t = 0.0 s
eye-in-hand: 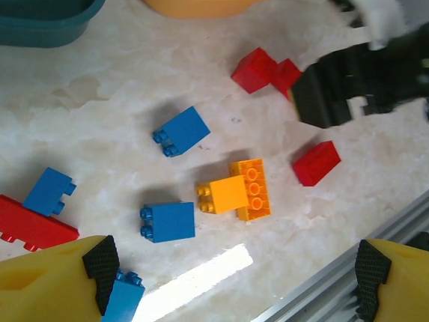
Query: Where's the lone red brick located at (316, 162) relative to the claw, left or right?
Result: right
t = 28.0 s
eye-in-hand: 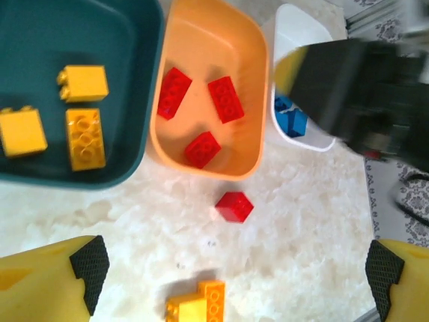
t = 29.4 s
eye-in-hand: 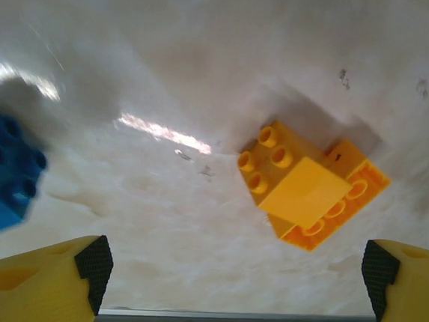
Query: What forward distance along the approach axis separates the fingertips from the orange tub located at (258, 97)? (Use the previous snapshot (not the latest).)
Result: around 35.5 cm
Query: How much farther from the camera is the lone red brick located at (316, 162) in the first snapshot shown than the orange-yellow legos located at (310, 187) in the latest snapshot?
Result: 23.7 cm
